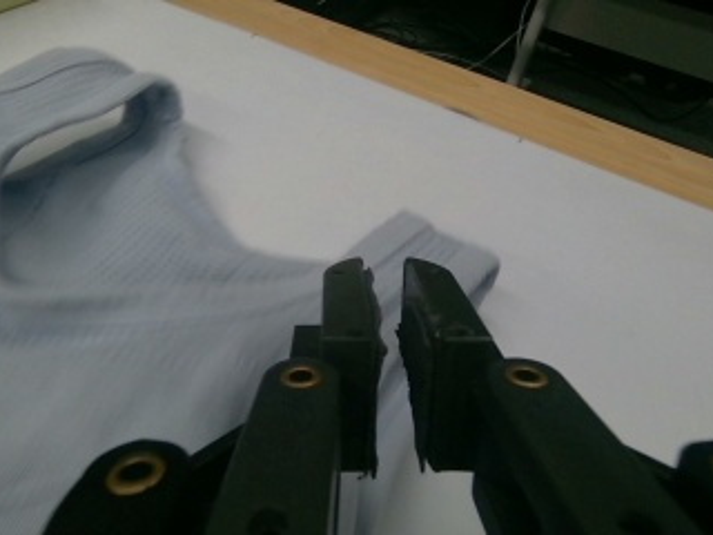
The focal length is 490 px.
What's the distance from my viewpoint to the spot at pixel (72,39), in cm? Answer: 31.4 centimeters
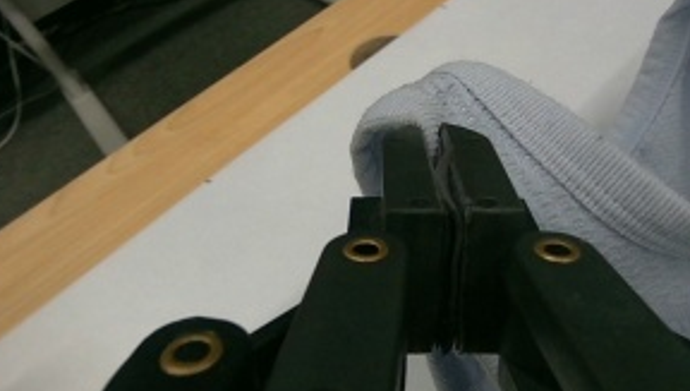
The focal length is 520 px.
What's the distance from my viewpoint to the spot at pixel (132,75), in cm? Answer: 160.8 centimeters
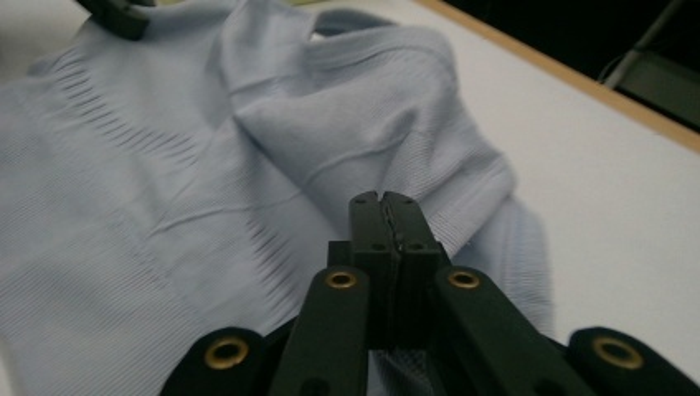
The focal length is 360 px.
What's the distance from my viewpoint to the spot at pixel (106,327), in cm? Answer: 13.1 centimeters
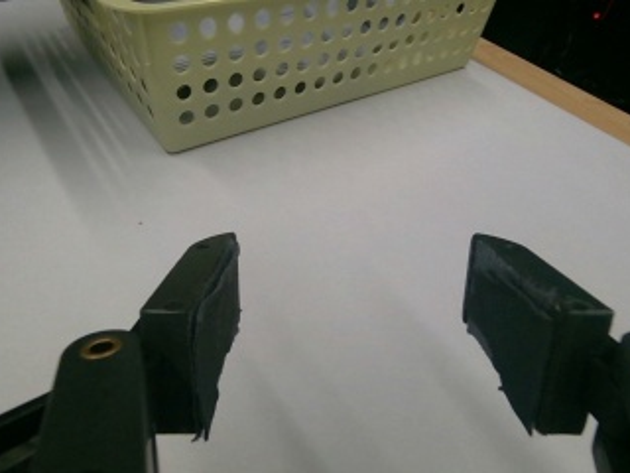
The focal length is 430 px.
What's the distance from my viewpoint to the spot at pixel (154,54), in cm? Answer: 19.7 centimeters
